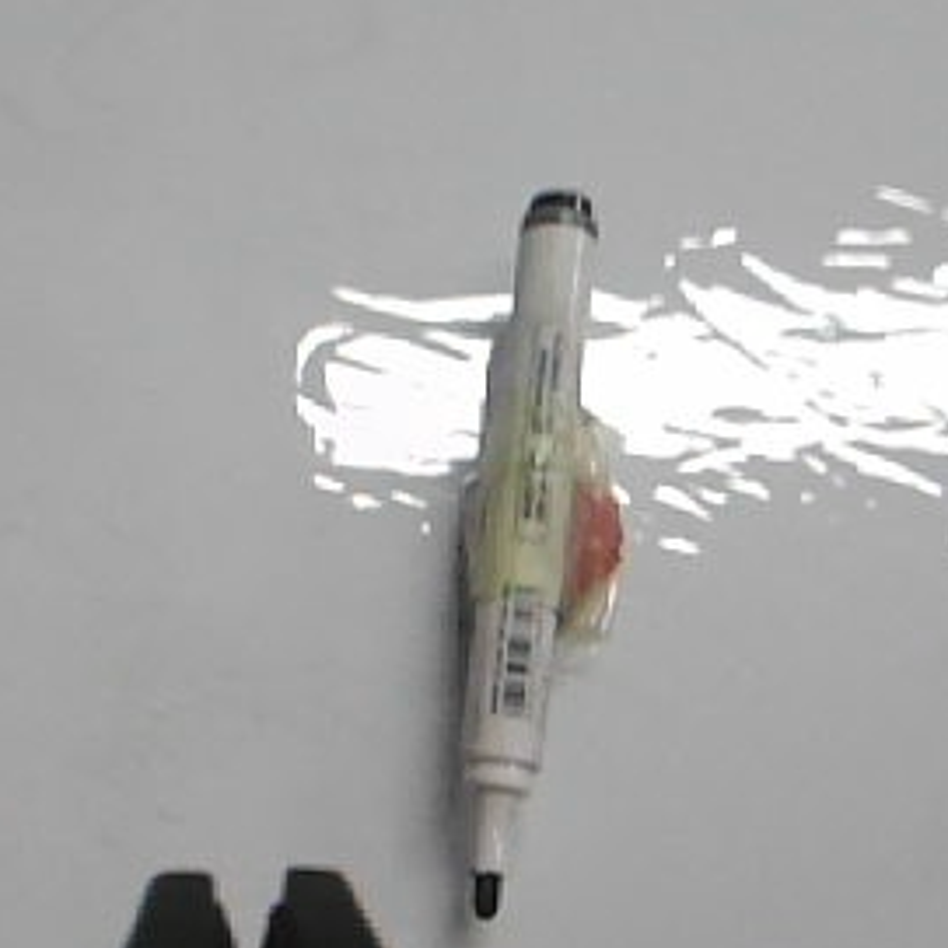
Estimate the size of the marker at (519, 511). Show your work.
Physical size ≈ 13.7 cm
Endpoints: (480, 914), (550, 193)
Size in pixels = √((550 − 480)² + (914 − 193)²) = 724 px
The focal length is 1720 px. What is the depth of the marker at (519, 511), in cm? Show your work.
Depth = focal length × physical size / size in pixels = 1720 × 13.7 / 724 = 32.5 cm
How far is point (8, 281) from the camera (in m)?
0.360
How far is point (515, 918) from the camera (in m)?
0.309
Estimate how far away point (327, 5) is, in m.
0.389
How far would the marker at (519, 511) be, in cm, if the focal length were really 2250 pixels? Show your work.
Depth = focal length × physical size / size in pixels = 2250 × 13.7 / 724 = 42.6 cm
